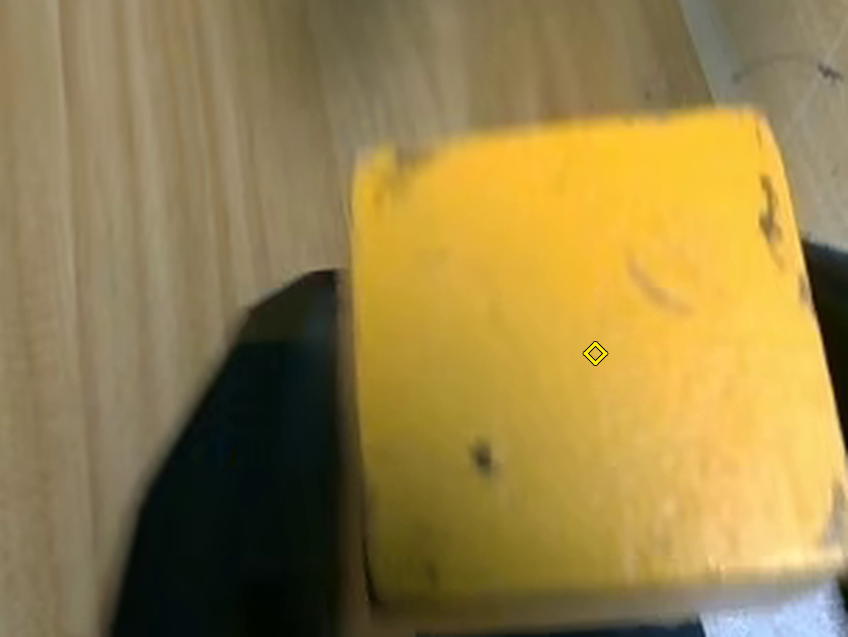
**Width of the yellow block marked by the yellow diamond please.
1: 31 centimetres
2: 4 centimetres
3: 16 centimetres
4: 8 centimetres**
2: 4 centimetres

